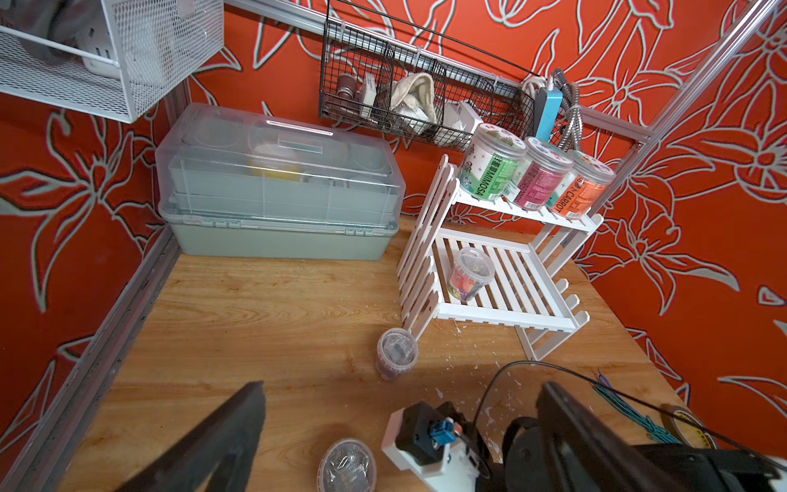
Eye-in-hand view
<question>Given the container at column 496, row 154 and the tape roll, return the one farther from the camera.</question>
<answer>the tape roll</answer>
<question>Determine the physical width of the container at column 496, row 154. (in centimeters)</question>
<answer>around 7.5 cm</answer>
